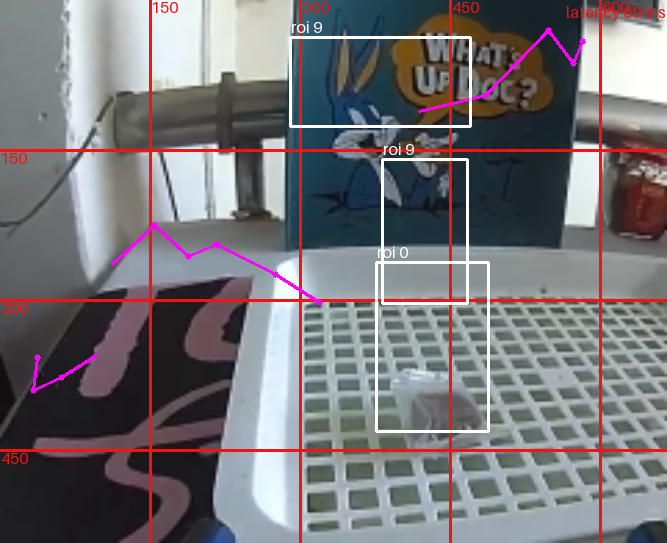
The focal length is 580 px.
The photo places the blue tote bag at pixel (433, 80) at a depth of 0.481m.
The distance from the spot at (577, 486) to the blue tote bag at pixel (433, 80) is 0.377m.
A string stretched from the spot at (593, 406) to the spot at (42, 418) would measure 0.283m.
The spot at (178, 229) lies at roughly 0.561m from the camera.
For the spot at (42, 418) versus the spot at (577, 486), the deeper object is the spot at (42, 418).
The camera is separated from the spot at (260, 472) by 0.190m.
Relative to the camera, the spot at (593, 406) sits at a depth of 0.254m.
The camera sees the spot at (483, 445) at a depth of 0.231m.
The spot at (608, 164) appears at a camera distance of 0.596m.
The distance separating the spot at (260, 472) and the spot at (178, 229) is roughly 0.409m.
